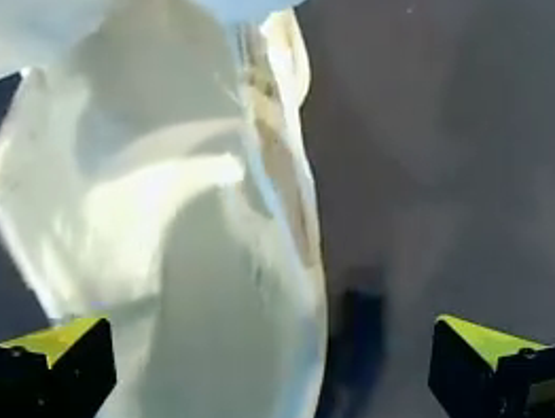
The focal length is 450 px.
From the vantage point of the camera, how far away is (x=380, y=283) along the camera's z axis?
8.64 inches

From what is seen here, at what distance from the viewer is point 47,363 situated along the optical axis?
0.077m

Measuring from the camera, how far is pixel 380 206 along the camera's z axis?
0.720 ft

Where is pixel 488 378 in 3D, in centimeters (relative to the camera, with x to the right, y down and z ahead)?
(4.4, 3.7, 8.2)

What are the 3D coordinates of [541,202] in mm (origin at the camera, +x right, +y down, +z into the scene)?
(151, 0, 225)

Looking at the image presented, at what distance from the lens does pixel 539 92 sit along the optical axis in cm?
22.6

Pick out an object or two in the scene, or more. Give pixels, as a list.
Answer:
- shoe [170, 276]

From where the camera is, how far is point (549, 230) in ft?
0.740

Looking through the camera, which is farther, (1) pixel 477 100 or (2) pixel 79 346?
(1) pixel 477 100

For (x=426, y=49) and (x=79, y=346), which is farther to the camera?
(x=426, y=49)

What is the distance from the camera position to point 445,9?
22.2cm

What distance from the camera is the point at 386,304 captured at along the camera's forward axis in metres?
0.220

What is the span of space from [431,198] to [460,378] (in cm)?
13.8

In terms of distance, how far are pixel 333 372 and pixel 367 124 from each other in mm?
128

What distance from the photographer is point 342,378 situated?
21.8 cm

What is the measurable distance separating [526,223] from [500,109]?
66mm

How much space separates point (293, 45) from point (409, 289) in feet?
0.447
